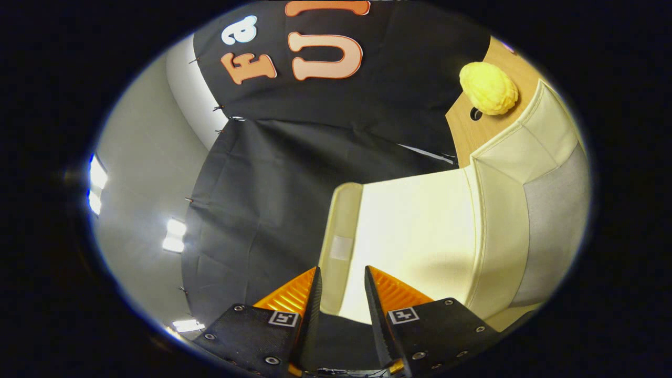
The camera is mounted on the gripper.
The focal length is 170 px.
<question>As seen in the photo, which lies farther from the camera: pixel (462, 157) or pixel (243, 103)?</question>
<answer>pixel (243, 103)</answer>
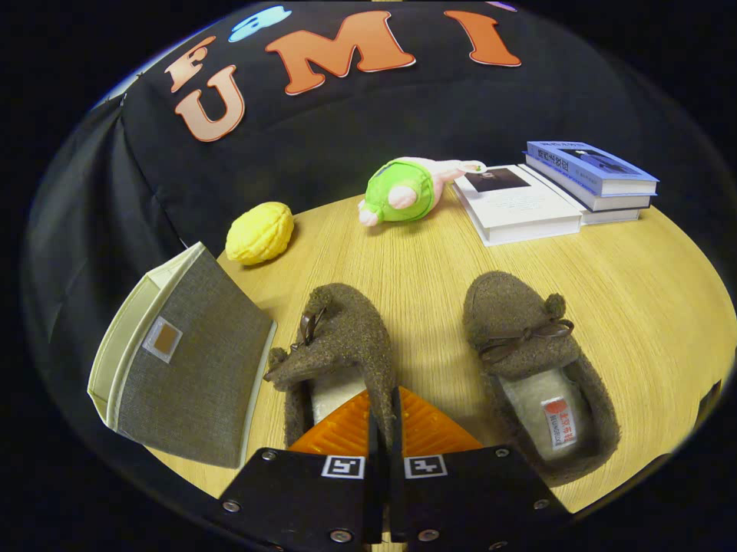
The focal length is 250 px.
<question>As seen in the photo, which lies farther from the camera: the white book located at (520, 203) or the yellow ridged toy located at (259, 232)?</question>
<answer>yellow ridged toy</answer>
